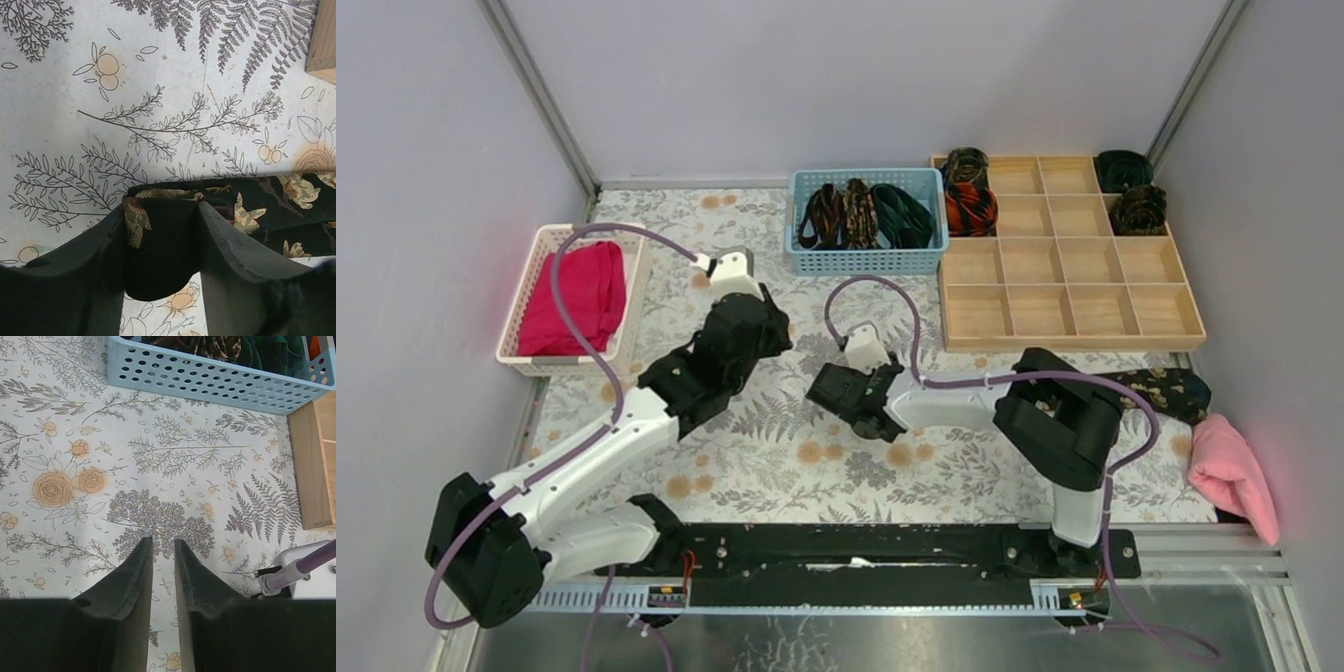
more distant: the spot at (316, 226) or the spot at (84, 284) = spot at (316, 226)
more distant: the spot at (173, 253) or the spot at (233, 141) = spot at (233, 141)
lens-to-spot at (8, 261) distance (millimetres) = 132
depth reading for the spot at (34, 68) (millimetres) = 126
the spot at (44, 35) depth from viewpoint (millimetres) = 126
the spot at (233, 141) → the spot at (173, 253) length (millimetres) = 80
